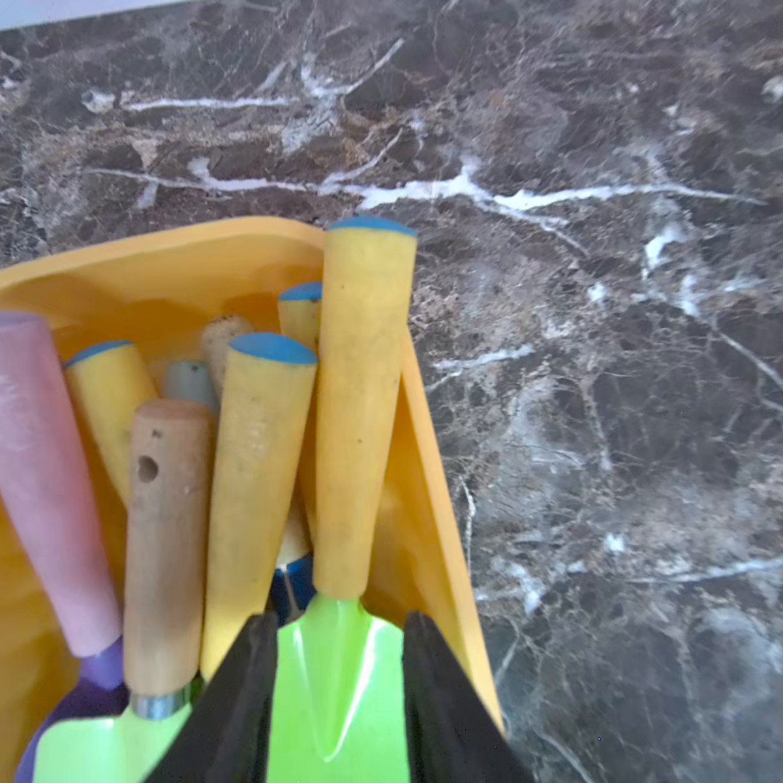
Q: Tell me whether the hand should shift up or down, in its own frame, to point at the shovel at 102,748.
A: down
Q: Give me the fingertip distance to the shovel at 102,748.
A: 10 centimeters
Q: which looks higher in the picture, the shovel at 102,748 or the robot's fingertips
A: the robot's fingertips
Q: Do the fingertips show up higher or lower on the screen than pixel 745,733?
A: higher
